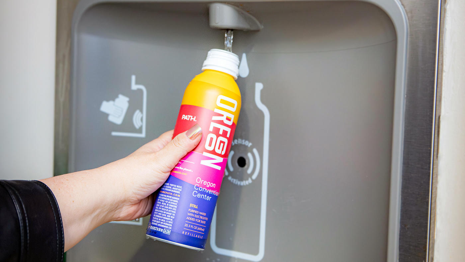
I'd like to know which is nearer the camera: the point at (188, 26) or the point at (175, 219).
The point at (175, 219)

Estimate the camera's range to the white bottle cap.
54.0 centimetres

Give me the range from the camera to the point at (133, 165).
56.3 centimetres

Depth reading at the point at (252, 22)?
59.5 centimetres

